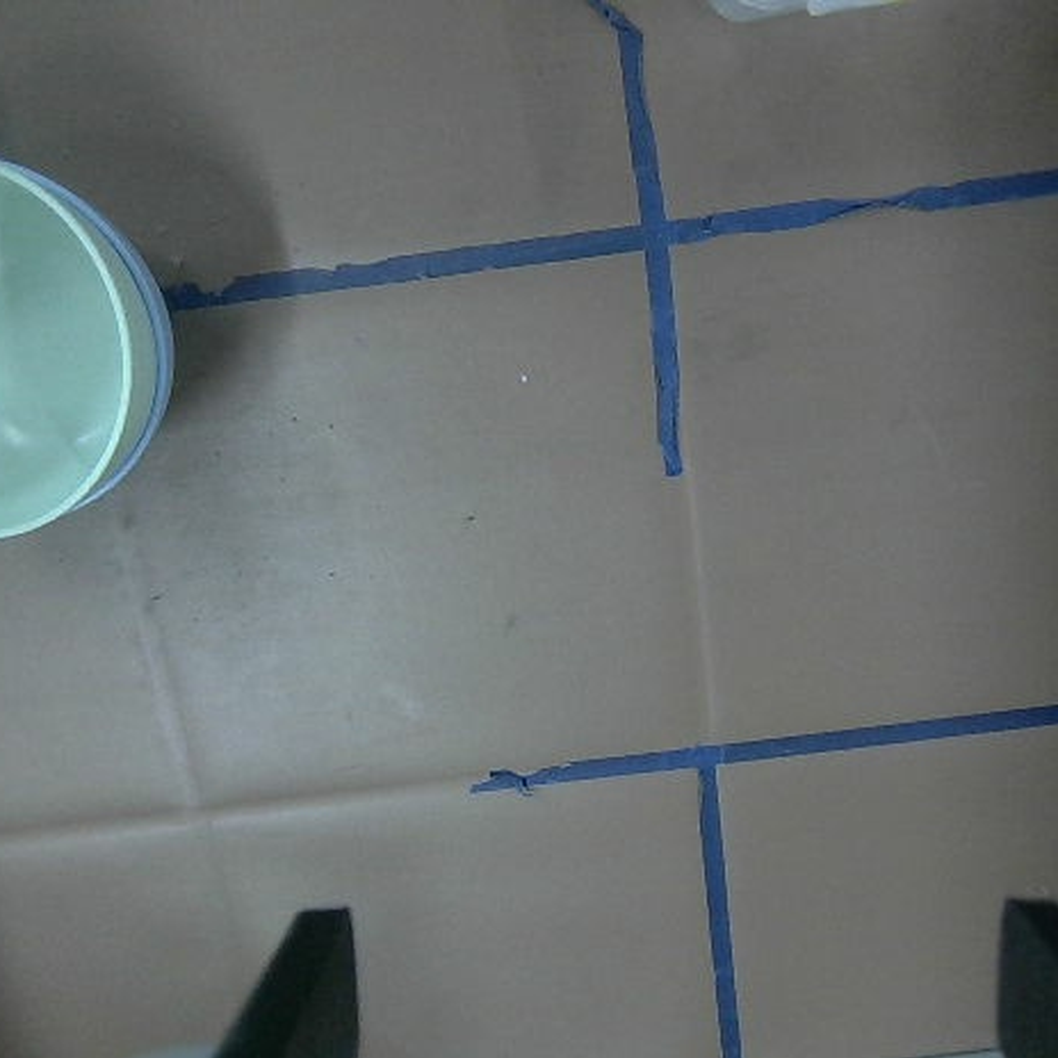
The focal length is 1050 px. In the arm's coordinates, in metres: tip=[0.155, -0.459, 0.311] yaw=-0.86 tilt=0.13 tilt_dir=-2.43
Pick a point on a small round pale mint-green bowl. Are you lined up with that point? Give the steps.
Small round pale mint-green bowl: at (12, 318)
Where the gripper would land: (621, 520)
Offset right in the image: about -0.249 m
Offset up in the image: about 0.091 m
Image right, in the arm's axes = (cos(yaw), sin(yaw)) = (cos(-0.86), sin(-0.86)) = (0.652, -0.758)
Image up, in the arm's axes = (-sin(yaw), cos(yaw)) = (0.758, 0.652)
Move = offset right * image right + offset up * image up = -0.249 * (0.652, -0.758) + 0.091 * (0.758, 0.652) = (-0.093, 0.248) m
Target = tip + move = (0.155, -0.459) + (-0.093, 0.248) = (0.062, -0.211) m
Distance to move = sqrt((-0.093)^2 + 0.248^2) = 0.265 m
Lined up (within 0.02 m)? 0.265 >= 0.02, so no
